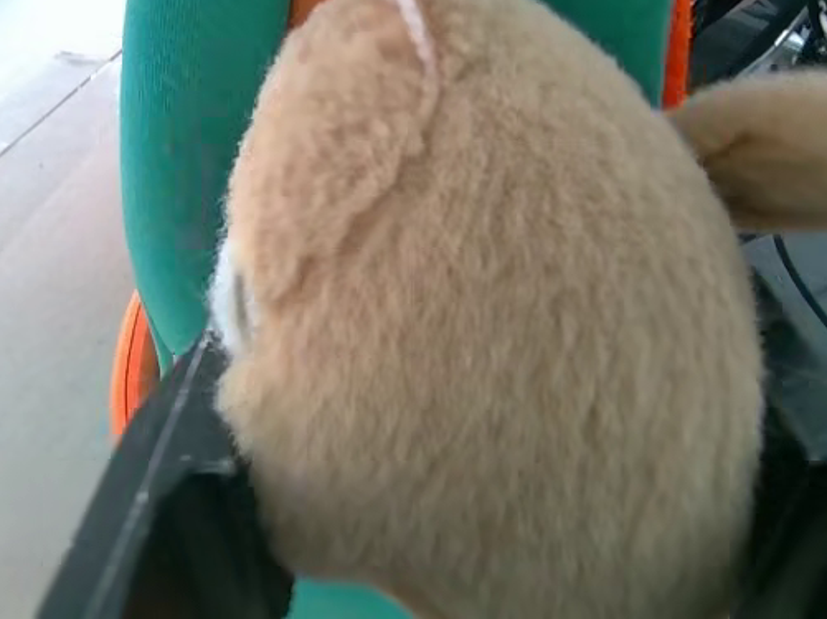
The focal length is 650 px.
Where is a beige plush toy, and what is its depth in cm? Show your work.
Location: (510, 322)
Endpoints: (230, 192), (763, 384)
Size in the image = √((763 - 230)² + (384 - 192)²) = 567 px
Physical size ≈ 5.4 cm
Distance = focal length · physical size / size in the image = 650 · 5.4 / 567 = 6.2 cm
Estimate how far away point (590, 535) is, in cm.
5.6
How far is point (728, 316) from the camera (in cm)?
6.0
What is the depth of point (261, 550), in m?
0.065
